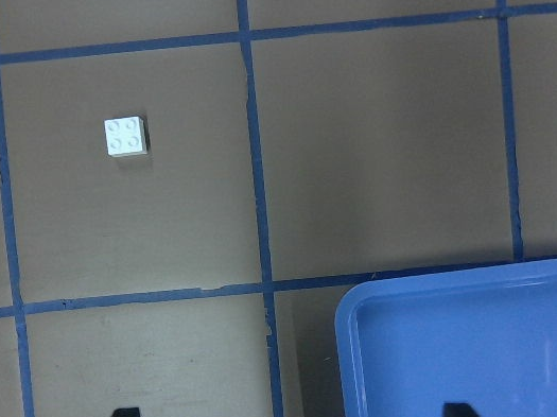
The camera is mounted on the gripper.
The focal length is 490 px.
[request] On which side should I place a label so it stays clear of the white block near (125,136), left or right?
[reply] Right.
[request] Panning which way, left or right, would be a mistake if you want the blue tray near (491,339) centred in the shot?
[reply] Left.
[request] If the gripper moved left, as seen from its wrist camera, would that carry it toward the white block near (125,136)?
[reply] Yes.
